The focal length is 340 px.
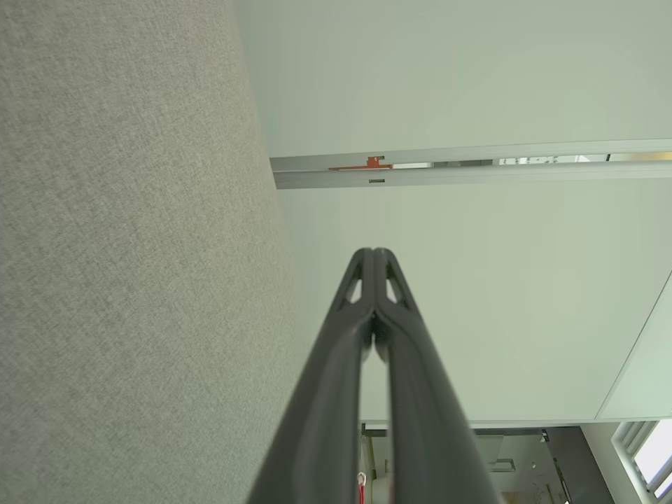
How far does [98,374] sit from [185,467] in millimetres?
109

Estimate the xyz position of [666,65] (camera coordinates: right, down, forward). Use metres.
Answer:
(0.601, -0.340, 0.540)

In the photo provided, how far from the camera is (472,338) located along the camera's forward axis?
97.5 cm

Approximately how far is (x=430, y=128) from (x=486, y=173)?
0.524 feet

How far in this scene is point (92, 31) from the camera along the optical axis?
0.171 m

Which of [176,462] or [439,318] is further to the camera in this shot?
[439,318]

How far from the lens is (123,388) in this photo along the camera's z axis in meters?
0.193

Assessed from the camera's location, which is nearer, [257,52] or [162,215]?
[162,215]

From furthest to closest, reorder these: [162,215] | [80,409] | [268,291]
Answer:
[268,291], [162,215], [80,409]

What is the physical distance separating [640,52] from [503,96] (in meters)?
0.245

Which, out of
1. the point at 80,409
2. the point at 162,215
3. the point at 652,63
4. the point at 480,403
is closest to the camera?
the point at 80,409

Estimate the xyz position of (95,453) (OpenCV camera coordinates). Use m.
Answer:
(-0.120, 0.101, 0.177)

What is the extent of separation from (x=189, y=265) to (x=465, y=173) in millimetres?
625

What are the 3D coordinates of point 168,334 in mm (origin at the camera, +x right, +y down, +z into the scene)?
(-106, 52, 226)

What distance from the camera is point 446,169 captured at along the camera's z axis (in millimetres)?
709

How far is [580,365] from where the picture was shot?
99.4cm

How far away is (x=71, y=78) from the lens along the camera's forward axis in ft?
0.530

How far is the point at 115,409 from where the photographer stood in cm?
18.7

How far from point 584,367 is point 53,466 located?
1.254 metres

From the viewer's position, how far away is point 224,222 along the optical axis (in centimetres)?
29.4

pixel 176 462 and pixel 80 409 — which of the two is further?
pixel 176 462

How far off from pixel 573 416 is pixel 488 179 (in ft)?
3.230

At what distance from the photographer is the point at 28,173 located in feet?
0.474
